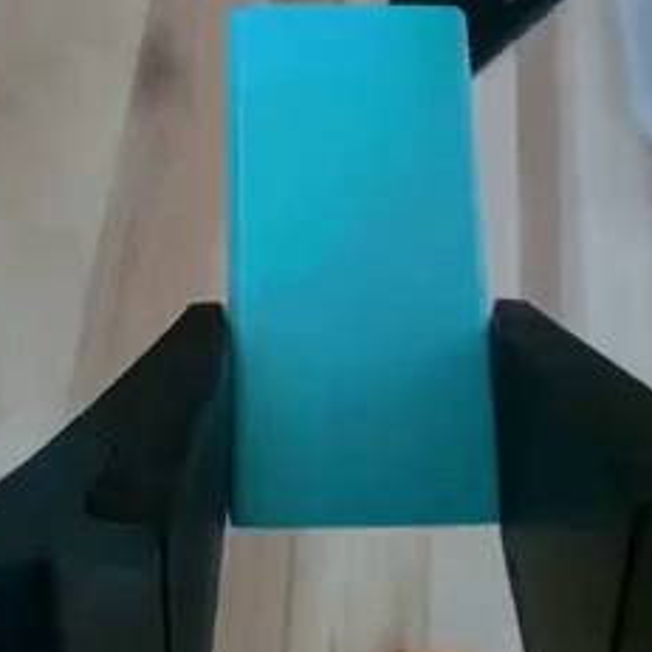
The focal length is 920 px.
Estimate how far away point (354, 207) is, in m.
0.10
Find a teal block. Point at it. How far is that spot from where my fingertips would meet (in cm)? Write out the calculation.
Where the fingertips would meet: pixel (329, 349), depth ≈ 10.9 cm
Teal block: pixel (359, 255), depth ≈ 10.1 cm
Forward = object depth − fingertip depth = 10.1 − 10.9 = -0.8 cm
Right of the fingertips ≈ 0.3 cm
Down from the fingertips ≈ -1.2 cm
Distance = √(forward² + right² + down²) = √((-0.8)² + 0.3² + (-1.2)²) = 1.5 cm
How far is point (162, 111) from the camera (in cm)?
27.5
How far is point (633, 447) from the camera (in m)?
0.07
